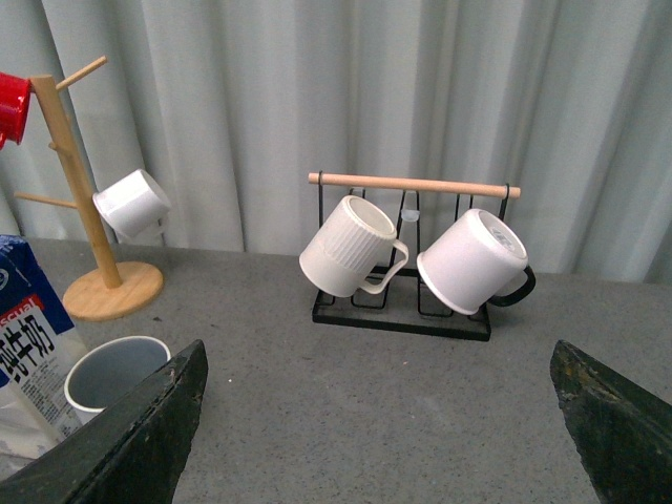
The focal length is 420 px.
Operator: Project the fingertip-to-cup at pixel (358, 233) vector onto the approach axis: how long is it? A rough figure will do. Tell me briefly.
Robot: Approx. 329 mm.
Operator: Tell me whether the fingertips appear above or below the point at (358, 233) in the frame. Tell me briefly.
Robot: The fingertips appear below the point at (358, 233) in the frame.
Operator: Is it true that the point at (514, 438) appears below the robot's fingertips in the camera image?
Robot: Yes.
